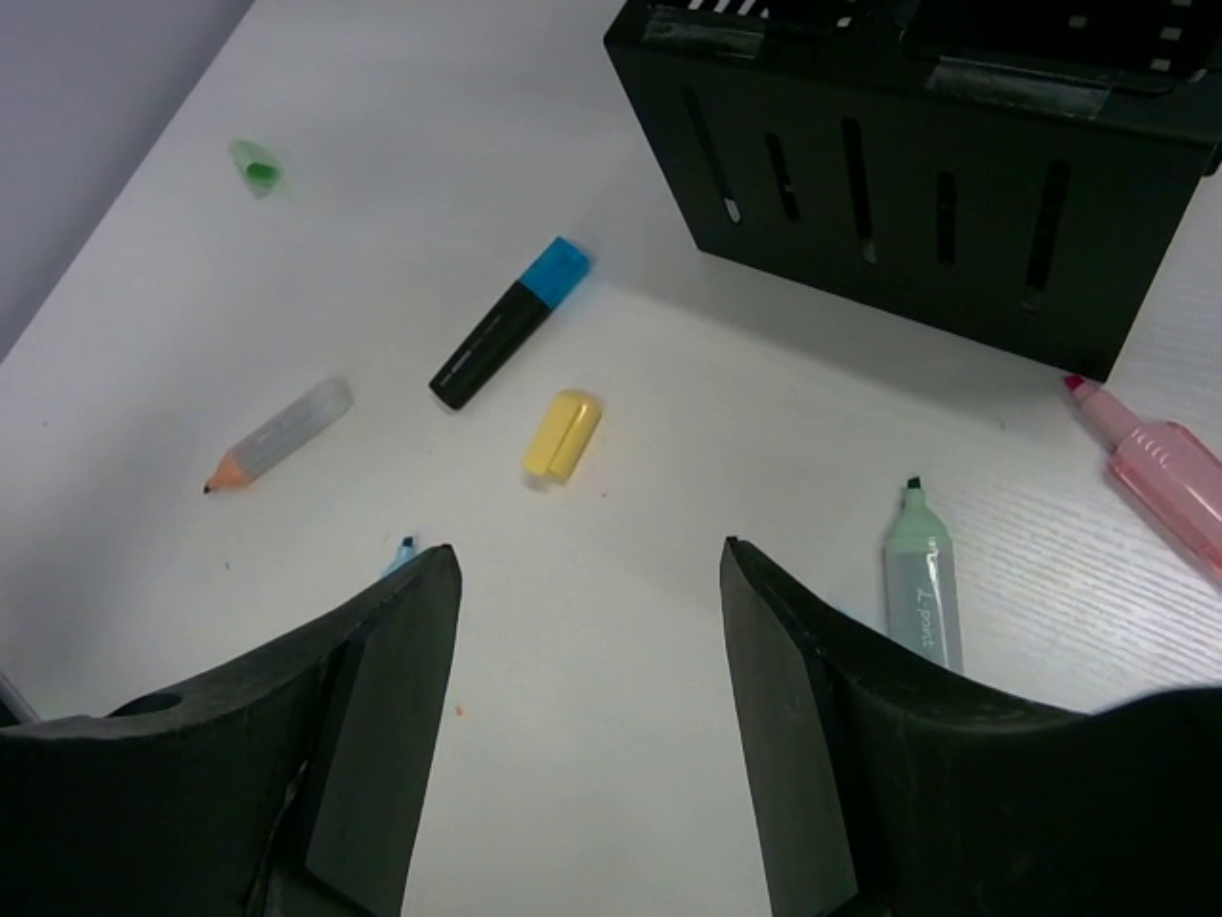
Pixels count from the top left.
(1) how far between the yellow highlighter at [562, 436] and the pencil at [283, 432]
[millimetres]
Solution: 178 millimetres
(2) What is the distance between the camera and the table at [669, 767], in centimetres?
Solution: 29.3 centimetres
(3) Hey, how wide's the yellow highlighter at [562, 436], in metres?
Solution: 0.023 metres
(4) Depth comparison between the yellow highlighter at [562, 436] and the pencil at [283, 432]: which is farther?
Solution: The pencil
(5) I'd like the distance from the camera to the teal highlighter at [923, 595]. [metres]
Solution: 0.272 metres
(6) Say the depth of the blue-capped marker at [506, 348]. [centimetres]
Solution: 38.8 centimetres
